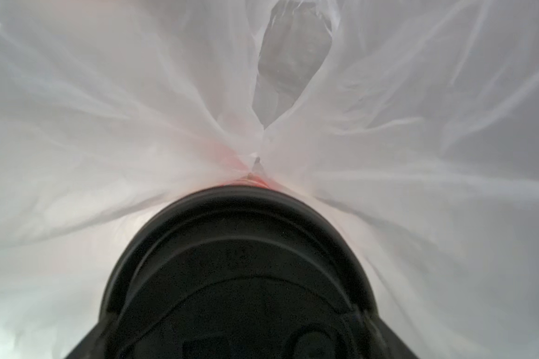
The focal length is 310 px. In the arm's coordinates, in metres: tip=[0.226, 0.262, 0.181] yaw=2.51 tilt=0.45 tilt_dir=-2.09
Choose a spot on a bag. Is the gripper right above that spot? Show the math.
Bag: at (528, 11)
Spot straight below the gripper: (255, 210)
Gap right in the picture ≈ 0.217 m
Gap up in the picture ≈ 0.154 m
Picture right, in the arm's axes = (cos(yaw), sin(yaw)) = (cos(2.51), sin(2.51)) = (-0.807, 0.590)
Picture up, in the arm's axes = (-sin(yaw), cos(yaw)) = (-0.590, -0.807)
Move = gap right * picture right + gap up * picture up = 0.217 * (-0.807, 0.590) + 0.154 * (-0.590, -0.807) = (-0.266, 0.004) m
Target = tip + move = (0.226, 0.262) + (-0.266, 0.004) = (-0.040, 0.266) m
Length of the move = sqrt((-0.266)^2 + 0.004^2) = 0.266 m
Lined up (within 0.02 m)? 0.266 >= 0.02, so no
